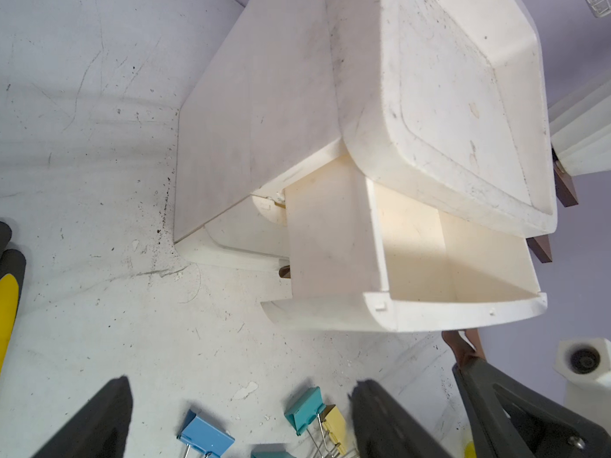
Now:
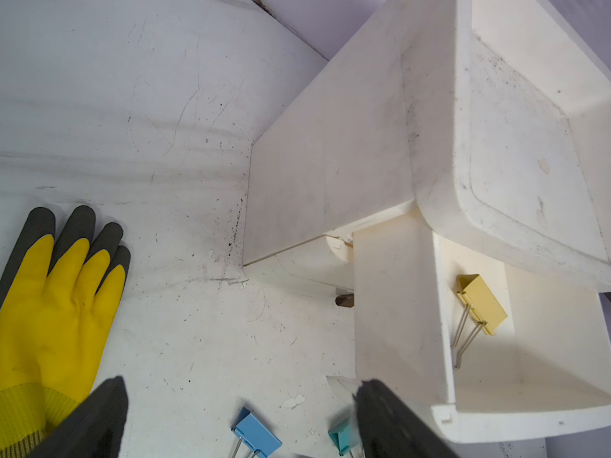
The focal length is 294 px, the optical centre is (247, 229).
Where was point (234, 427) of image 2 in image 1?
[180, 434]
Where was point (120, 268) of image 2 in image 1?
[10, 277]
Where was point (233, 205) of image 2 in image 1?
[159, 185]
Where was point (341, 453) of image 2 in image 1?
[298, 433]
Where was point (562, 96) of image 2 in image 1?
[488, 42]
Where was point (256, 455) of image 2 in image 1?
[208, 457]
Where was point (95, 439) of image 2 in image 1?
on the gripper
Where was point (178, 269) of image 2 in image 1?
[94, 268]
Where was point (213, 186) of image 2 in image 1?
[132, 165]
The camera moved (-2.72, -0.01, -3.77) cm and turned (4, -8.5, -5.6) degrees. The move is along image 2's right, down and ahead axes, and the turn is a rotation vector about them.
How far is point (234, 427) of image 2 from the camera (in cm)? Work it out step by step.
In image 1: (180, 434)
Lens distortion: small, but non-square pixels can throw off triangulation
Depth by eye ≈ 31.2 cm
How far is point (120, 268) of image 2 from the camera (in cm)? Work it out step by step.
In image 1: (10, 277)
Lens distortion: small
Without the rotation = (10, 277) rotated by (-4, 8.5, 5.6) degrees = (69, 273)
Shift in x = 69 - 120 = -51 px
Pixels from centre = 69 - 247 = -178 px
Depth = (focal length * move right - pixels from centre * move ahead) / shift = (294 * (-2.72) - (-178) * (-3.77)) / (-51) = (-799.68 - 671.06) / (-51) = -1470.74 / (-51) = 28.8 cm
